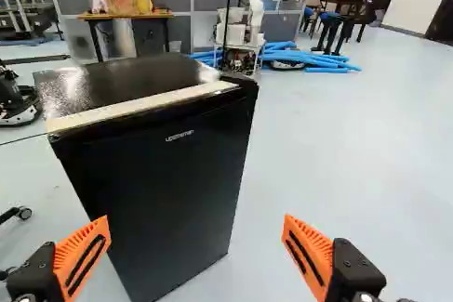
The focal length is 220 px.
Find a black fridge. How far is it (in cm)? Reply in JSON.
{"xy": [148, 131], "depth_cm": 42.4}
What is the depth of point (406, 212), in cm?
127.3
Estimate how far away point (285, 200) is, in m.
1.322
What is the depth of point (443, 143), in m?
1.830
